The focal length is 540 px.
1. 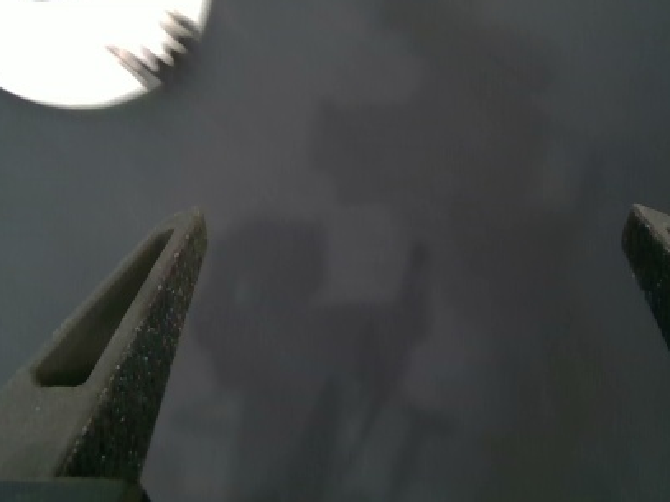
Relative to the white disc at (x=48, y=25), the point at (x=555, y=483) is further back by 5.1 centimeters.
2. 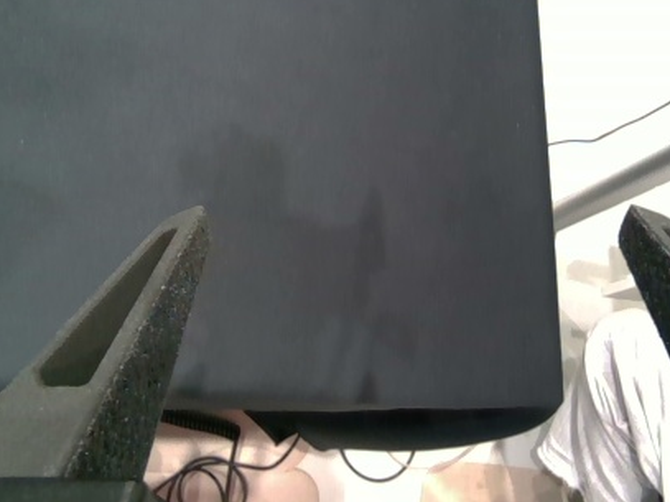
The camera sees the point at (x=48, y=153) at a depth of 31.3 centimeters.
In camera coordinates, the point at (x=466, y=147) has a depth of 38.5 centimeters.
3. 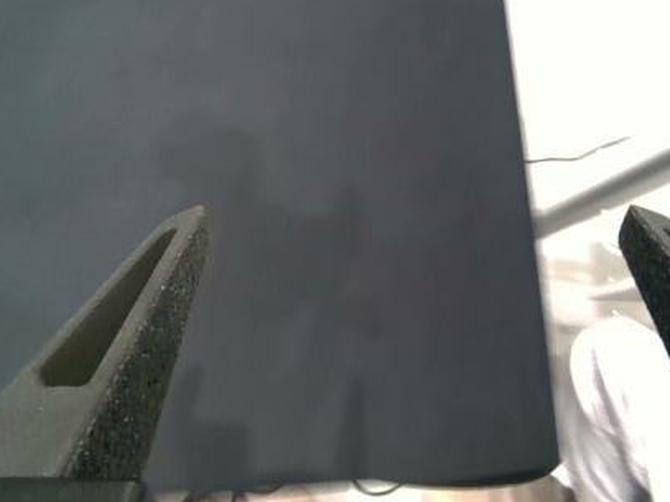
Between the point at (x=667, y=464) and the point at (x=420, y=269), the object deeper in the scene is the point at (x=667, y=464).
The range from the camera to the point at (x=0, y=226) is 31.4 centimeters.
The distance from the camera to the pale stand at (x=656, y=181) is 75.3 centimeters.
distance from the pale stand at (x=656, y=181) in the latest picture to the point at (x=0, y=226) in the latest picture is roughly 79.8 centimeters
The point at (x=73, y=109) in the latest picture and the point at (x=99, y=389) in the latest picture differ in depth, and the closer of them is the point at (x=99, y=389) in the latest picture.
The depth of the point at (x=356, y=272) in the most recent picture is 36.3 centimeters.
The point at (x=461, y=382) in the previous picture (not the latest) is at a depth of 34.2 centimeters.
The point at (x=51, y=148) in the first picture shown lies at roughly 28.7 centimeters from the camera.
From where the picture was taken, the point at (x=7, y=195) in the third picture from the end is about 28.7 centimeters away.
